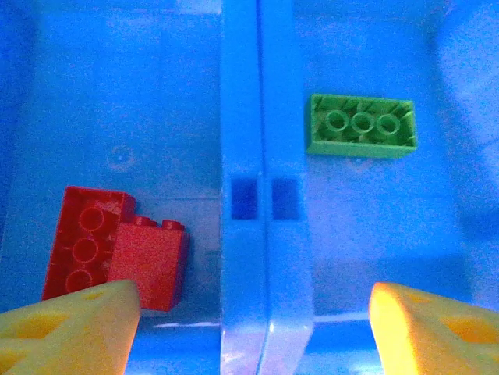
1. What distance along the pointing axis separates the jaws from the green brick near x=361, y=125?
11.7cm
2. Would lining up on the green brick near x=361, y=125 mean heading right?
yep
